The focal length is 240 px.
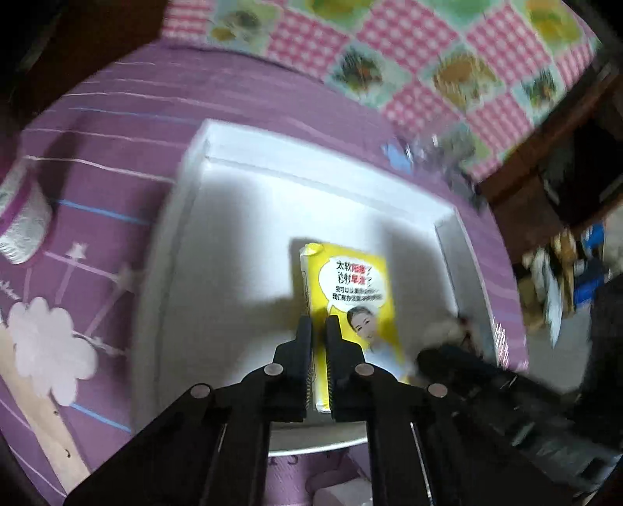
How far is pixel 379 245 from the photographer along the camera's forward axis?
206mm

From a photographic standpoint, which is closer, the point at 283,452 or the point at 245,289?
the point at 283,452

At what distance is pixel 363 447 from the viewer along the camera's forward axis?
114mm

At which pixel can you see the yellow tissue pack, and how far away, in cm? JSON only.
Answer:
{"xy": [351, 308], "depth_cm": 13.8}

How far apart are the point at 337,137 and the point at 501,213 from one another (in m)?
0.554

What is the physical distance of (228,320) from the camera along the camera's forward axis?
127 mm

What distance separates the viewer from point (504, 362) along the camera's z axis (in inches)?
8.01

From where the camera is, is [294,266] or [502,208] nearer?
[294,266]

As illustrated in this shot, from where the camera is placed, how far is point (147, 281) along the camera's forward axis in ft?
0.284

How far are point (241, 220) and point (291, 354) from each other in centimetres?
10.5

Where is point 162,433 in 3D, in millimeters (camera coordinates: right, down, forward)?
(-44, 48, 43)

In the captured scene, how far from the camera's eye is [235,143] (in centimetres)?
15.9

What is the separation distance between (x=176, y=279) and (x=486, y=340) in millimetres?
259

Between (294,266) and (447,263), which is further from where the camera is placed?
(447,263)

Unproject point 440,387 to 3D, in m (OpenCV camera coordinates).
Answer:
(0.041, 0.042, 0.063)

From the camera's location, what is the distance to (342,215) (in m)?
0.202

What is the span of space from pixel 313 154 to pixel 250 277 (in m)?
0.107

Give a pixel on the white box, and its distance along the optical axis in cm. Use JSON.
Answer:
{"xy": [327, 175], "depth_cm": 19.7}

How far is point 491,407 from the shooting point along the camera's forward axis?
7.1 centimetres
